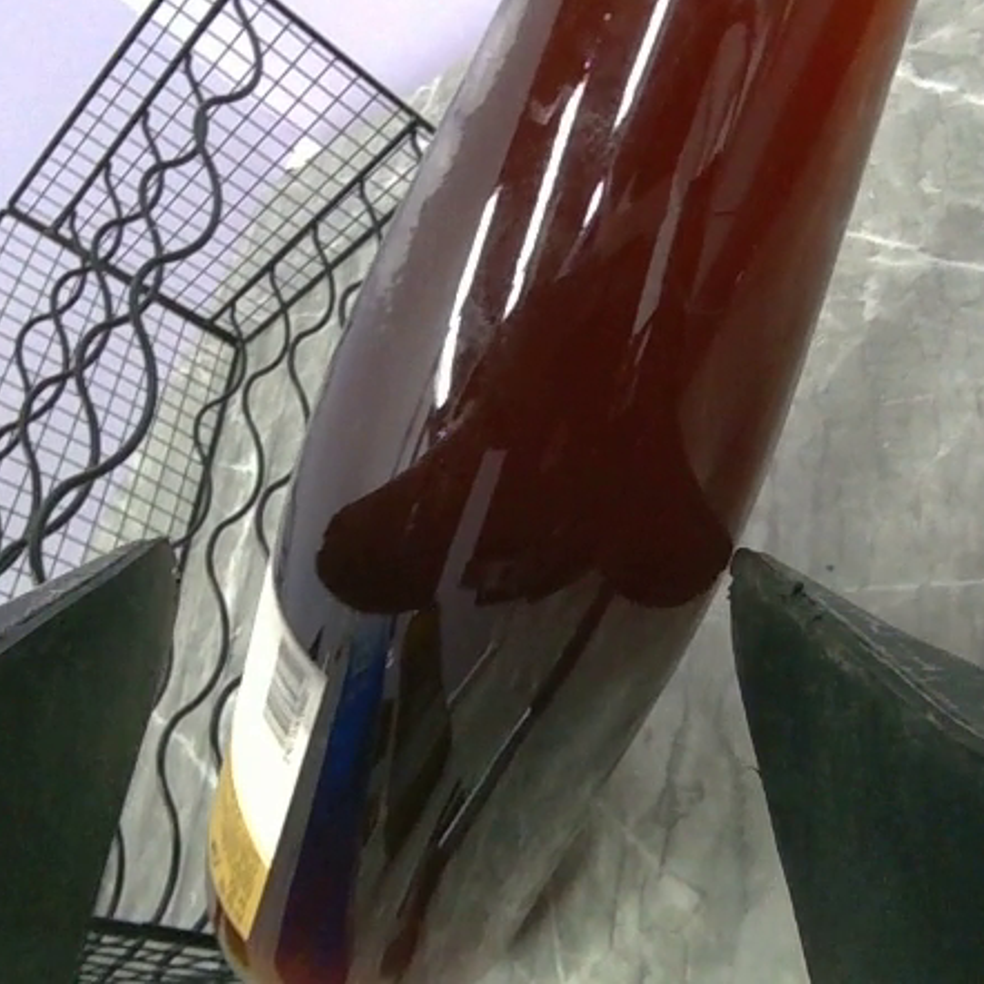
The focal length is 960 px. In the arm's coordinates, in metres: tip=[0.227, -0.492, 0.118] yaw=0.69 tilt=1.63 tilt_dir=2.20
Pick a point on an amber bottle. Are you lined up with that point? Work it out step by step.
Amber bottle: pixel (559, 388)
Going straight down, the gripper lands at: (450, 568)
Gap right in the image ≈ 0.040 m
Gap up in the image ≈ -0.005 m (measured parallel to the ground, though from here the point appears above the landing spot)
Image right, in the arm's axes = (cos(yaw), sin(yaw)) = (cos(0.69), sin(0.69)) = (0.771, 0.637)
Image up, in the arm's axes = (-sin(yaw), cos(yaw)) = (-0.637, 0.771)
Move = gap right × image right + gap up × image up = 0.040 × (0.771, 0.637) + (-0.005) × (-0.637, 0.771) = (0.034, 0.022) m
Goal = tip + move = (0.227, -0.492) + (0.034, 0.022) = (0.261, -0.470) m
Length of the move = √(0.034² + 0.022²) = 0.040 m
Lined up (within 0.02 m)? 0.040 ≥ 0.02, so no
